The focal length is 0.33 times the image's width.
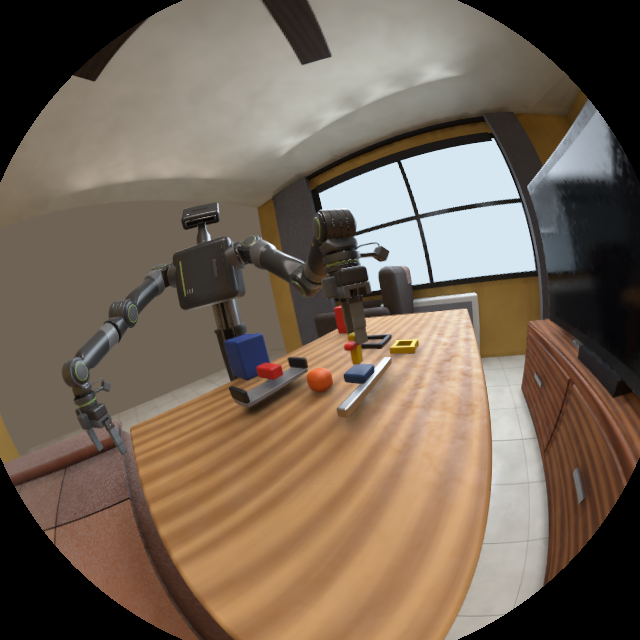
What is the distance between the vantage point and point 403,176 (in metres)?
1.811

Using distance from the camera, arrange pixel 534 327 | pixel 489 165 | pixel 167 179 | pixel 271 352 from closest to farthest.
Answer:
pixel 534 327 < pixel 489 165 < pixel 167 179 < pixel 271 352

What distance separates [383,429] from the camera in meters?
0.285

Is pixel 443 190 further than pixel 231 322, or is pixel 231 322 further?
pixel 443 190

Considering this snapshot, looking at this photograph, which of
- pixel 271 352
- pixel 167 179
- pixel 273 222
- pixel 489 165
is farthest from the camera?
pixel 271 352

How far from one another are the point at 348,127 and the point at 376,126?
12.47 inches

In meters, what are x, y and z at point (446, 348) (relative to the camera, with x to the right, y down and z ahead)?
(0.363, 0.082, 0.524)

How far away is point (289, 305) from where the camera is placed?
327.7 centimetres

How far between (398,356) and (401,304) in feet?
3.889

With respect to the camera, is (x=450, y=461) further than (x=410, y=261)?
No

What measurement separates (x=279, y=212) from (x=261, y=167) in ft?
2.636

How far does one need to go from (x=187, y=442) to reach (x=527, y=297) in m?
2.619

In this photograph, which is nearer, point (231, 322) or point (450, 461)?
point (450, 461)

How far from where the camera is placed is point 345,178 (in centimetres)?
216.6

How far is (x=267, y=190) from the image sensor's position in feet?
8.855

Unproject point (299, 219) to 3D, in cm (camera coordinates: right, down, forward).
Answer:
(-27.8, -136.3, 261.5)

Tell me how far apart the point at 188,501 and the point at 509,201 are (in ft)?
8.876

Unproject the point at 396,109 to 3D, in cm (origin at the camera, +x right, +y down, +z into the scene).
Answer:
(75.6, -208.0, 121.9)

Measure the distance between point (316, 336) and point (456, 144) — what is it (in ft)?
9.862

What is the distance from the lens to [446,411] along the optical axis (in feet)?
0.905

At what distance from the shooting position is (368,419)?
12.63 inches

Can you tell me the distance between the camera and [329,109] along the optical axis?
1238 millimetres

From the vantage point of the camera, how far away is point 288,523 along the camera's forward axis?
14.6 cm
